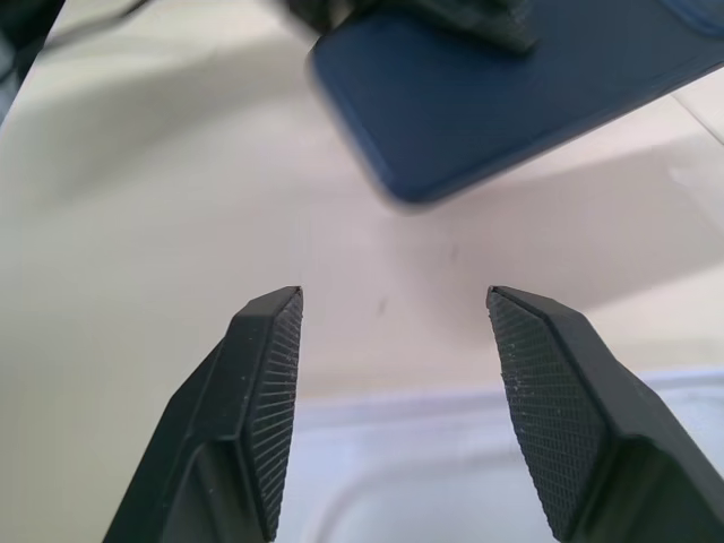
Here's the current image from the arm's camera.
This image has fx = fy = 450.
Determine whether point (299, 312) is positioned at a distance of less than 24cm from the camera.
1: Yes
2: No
1
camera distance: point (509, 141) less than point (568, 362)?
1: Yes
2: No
2
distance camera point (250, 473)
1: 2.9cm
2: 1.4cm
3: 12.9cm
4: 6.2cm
4
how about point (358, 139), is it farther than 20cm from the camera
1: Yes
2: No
2
